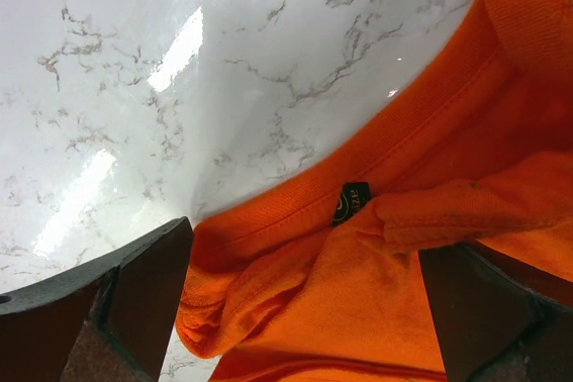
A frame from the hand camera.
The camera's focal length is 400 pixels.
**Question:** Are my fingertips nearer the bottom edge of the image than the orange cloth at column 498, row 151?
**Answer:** yes

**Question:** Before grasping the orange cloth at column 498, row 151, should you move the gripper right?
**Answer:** yes

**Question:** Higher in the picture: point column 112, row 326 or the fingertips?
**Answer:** the fingertips

